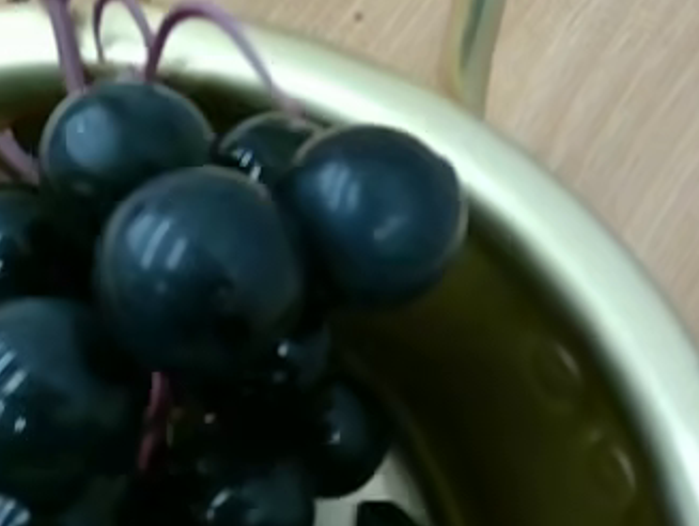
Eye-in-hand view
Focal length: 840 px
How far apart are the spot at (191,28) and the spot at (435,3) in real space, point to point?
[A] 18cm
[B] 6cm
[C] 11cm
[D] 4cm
C
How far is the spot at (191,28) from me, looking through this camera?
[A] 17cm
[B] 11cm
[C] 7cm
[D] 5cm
B
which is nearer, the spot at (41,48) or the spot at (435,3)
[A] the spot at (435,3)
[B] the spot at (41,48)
B
